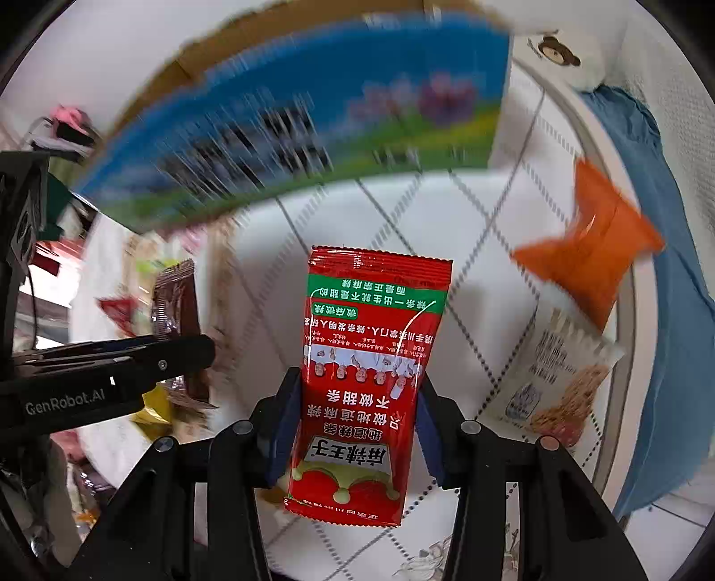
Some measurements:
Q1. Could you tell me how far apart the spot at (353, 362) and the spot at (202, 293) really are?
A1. about 6.4 in

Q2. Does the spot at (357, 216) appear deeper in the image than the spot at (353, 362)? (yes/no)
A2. yes

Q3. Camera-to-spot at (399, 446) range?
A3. about 3.9 in

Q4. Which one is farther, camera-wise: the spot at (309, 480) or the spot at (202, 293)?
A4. the spot at (202, 293)

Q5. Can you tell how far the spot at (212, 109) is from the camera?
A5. about 4.1 in

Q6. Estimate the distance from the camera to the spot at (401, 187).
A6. about 7.1 in

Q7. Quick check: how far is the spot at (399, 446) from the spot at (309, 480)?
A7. about 1.5 in

